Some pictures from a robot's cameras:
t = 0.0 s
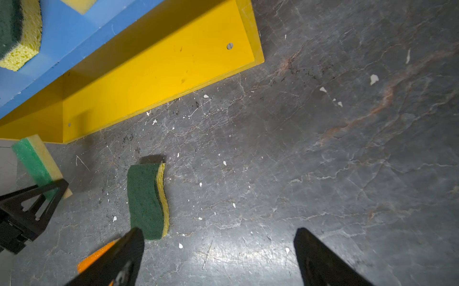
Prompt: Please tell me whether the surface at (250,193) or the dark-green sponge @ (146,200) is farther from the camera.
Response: dark-green sponge @ (146,200)

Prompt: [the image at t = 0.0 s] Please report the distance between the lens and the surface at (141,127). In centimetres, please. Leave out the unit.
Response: 31.1

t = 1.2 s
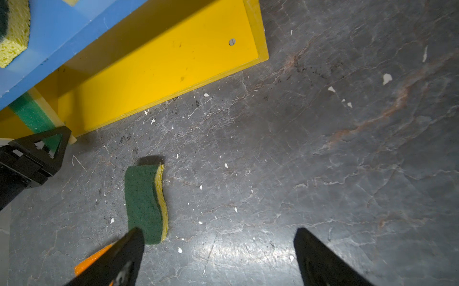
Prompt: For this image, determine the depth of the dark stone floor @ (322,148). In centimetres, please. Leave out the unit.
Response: 18.2

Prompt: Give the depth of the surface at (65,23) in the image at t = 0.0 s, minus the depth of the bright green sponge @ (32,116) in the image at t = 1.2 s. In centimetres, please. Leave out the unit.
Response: -11.1

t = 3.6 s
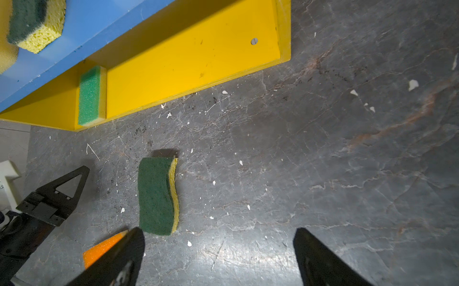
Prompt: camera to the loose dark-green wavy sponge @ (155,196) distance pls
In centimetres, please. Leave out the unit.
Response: 25.3

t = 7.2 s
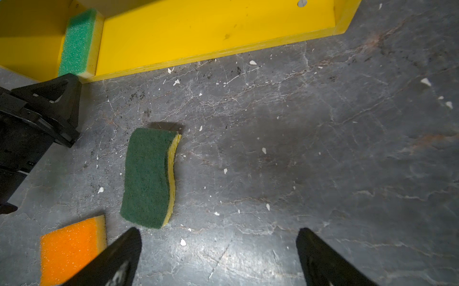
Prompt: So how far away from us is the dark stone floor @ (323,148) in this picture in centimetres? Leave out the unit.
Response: 16.3

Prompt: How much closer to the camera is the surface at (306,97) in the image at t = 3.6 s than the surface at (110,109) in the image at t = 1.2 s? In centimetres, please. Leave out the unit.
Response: 11.8

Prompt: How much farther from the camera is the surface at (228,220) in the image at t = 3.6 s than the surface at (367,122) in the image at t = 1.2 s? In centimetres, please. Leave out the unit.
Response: 5.8

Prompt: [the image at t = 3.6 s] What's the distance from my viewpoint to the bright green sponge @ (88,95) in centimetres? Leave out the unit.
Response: 34.8

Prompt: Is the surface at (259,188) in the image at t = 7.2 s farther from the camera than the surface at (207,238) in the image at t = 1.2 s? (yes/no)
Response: no

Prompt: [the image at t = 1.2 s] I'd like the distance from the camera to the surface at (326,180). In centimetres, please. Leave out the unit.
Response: 17.8

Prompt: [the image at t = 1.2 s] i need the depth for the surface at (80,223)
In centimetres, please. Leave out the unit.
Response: 35.0

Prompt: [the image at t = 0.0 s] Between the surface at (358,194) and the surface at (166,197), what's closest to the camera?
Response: surface at (358,194)

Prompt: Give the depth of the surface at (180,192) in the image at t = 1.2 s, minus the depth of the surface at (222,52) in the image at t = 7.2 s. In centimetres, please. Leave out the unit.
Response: 4.3

